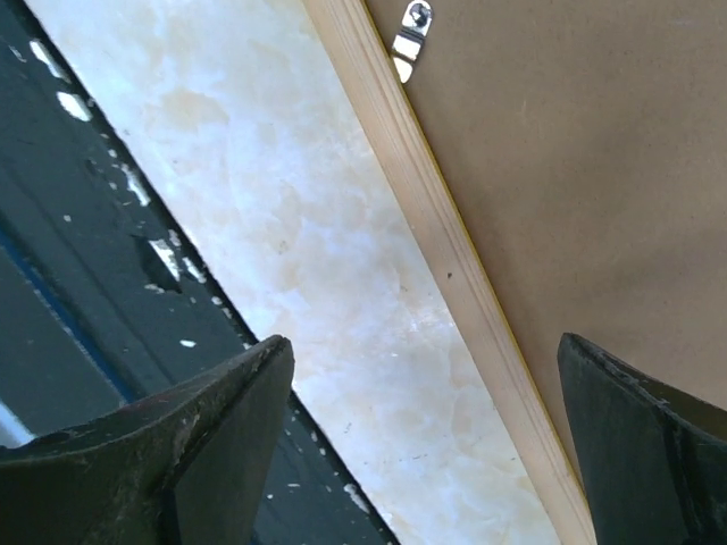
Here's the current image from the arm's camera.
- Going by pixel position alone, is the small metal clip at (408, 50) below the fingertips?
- Nope.
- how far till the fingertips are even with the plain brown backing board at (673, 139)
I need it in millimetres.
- 53 mm along the approach axis.
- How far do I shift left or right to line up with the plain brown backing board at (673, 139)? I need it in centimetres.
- About 7.9 cm to the right, I think.
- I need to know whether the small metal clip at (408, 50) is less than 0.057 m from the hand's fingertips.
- Nope.
